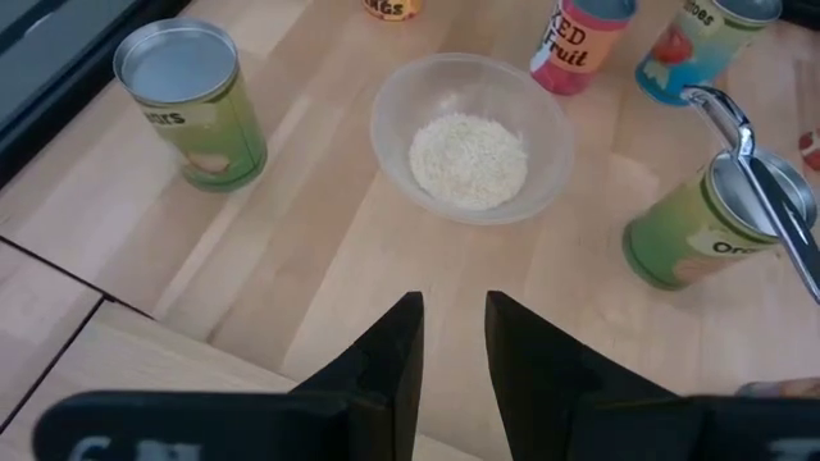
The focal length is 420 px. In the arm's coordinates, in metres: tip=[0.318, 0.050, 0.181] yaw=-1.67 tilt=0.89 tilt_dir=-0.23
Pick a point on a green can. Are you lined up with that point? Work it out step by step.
Green can: pixel (705, 228)
Spot straight below the gripper: (386, 406)
Offset right in the picture: about 0.193 m
Offset up in the picture: about 0.099 m
Picture right, in the arm's axes = (cos(yaw), sin(yaw)) = (cos(-1.67), sin(-1.67)) = (-0.099, -0.995)
Picture up, in the arm's axes = (-sin(yaw), cos(yaw)) = (0.995, -0.099)
Move = offset right * picture right + offset up * picture up = 0.193 * (-0.099, -0.995) + 0.099 * (0.995, -0.099) = (0.079, -0.202) m
Goal = tip + move = (0.318, 0.050) + (0.079, -0.202) = (0.397, -0.152) m
Distance to move = sqrt(0.079^2 + (-0.202)^2) = 0.217 m
Lined up (within 0.02 m)? 0.217 >= 0.02, so no
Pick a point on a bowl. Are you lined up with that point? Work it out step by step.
Bowl: pixel (451, 82)
Spot straight below the gripper: (386, 406)
Offset right in the picture: about 0.042 m
Offset up in the picture: about 0.252 m
Picture right, in the arm's axes = (cos(yaw), sin(yaw)) = (cos(-1.67), sin(-1.67)) = (-0.099, -0.995)
Picture up, in the arm's axes = (-sin(yaw), cos(yaw)) = (0.995, -0.099)
Move = offset right * picture right + offset up * picture up = 0.042 * (-0.099, -0.995) + 0.252 * (0.995, -0.099) = (0.247, -0.067) m
Goal = tip + move = (0.318, 0.050) + (0.247, -0.067) = (0.565, -0.017) m
Distance to move = sqrt(0.247^2 + (-0.067)^2) = 0.256 m
Lined up (within 0.02 m)? 0.256 >= 0.02, so no
